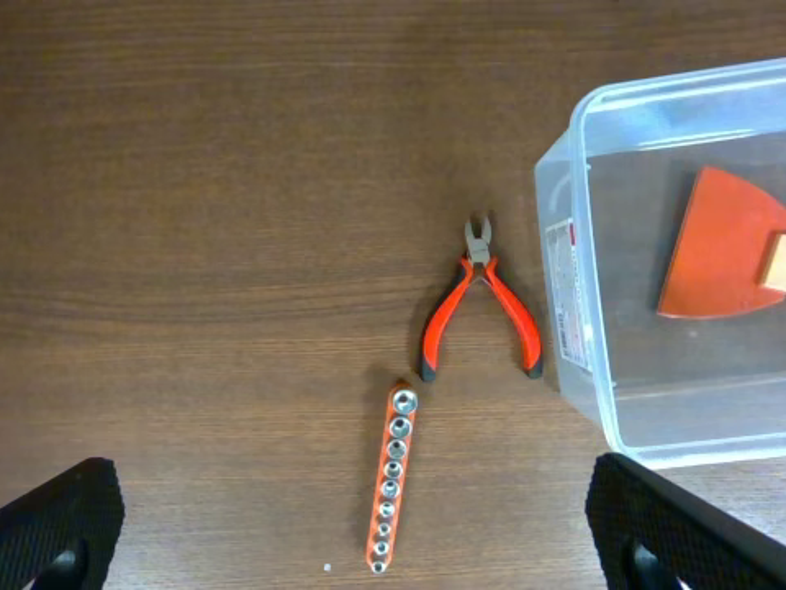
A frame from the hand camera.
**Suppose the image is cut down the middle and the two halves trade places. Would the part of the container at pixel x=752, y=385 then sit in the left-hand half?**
yes

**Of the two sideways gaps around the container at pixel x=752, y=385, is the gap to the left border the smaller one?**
no

